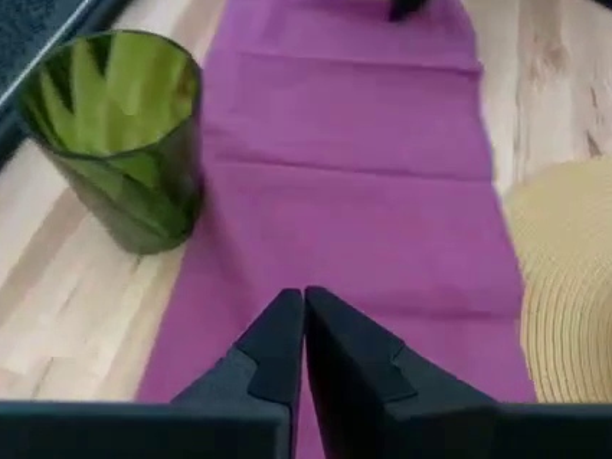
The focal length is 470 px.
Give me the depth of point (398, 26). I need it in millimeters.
438
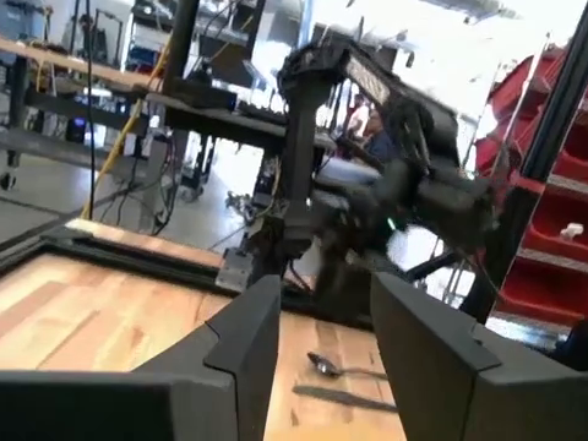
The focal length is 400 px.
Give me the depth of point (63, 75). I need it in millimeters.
3244
